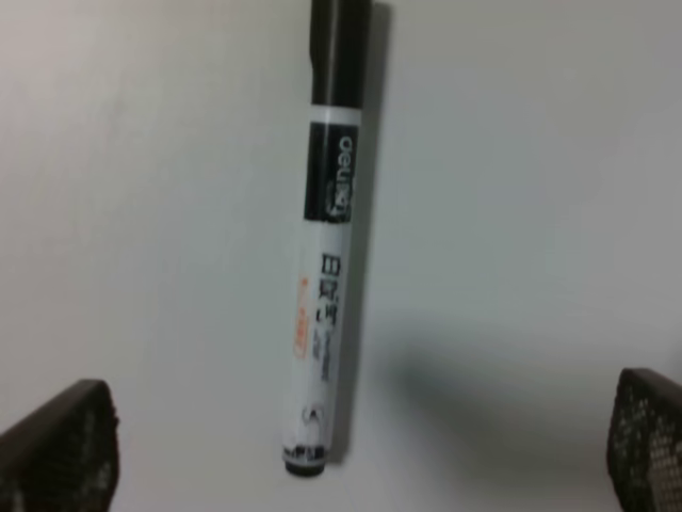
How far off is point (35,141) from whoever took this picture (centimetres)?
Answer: 20.2 centimetres
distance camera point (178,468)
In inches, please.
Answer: 8.6 inches
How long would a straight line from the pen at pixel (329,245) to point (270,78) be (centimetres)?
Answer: 5.4 centimetres
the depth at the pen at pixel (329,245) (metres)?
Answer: 0.186 metres
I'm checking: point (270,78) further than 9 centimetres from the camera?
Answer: yes
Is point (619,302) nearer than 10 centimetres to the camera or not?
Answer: no
